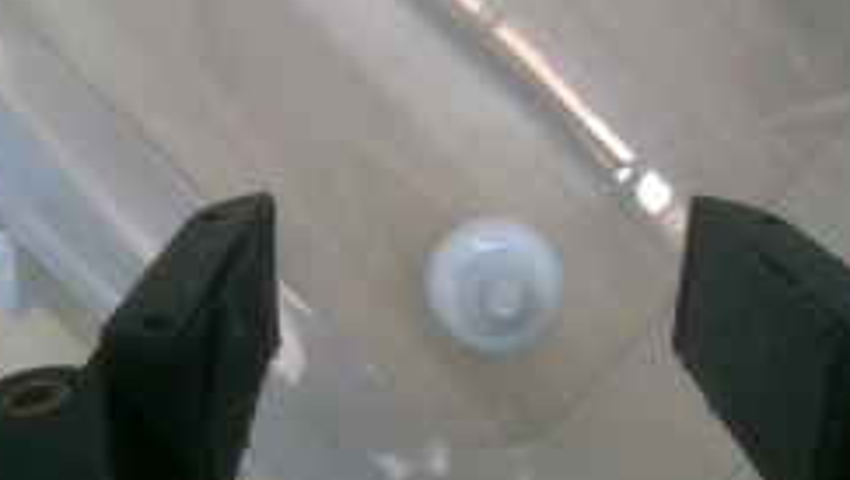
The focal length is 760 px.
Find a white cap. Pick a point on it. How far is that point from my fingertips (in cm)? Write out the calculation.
Where the fingertips would meet: pixel (468, 240), depth ~ 11.2 cm
White cap: pixel (494, 278), depth ~ 22.3 cm
Ahead = object depth - fingertip depth = 22.3 - 11.2 = 11.1 cm
Right of the fingertips ~ 1.7 cm
Down from the fingertips ~ 1.8 cm
Distance = sqrt(ahead**2 + right**2 + down**2) = sqrt(11.1**2 + 1.7**2 + 1.8**2) = 11.4 cm
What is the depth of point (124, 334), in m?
0.07
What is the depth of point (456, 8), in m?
0.23
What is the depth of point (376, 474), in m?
0.22
